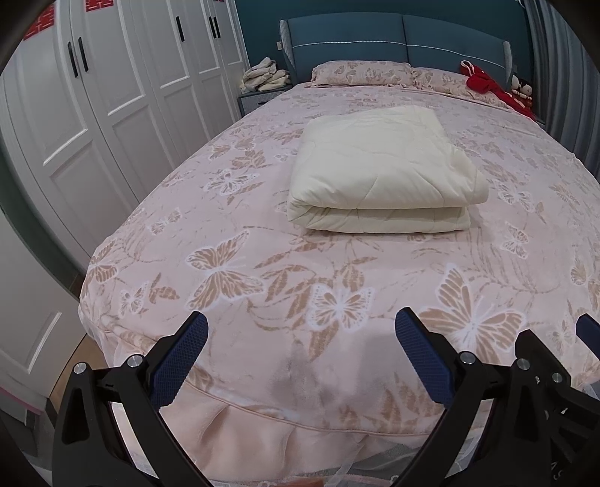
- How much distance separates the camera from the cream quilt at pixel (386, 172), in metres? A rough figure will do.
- 0.24 m or so.
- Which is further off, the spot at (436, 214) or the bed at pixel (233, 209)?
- That would be the bed at pixel (233, 209).
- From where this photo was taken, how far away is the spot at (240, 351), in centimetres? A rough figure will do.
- About 21 cm from the camera.
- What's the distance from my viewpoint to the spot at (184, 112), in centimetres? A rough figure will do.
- Roughly 116 cm.
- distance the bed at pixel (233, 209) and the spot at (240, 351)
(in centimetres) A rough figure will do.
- Looks like 25 cm.
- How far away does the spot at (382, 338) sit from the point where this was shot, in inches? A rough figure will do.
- It's roughly 8 in from the lens.
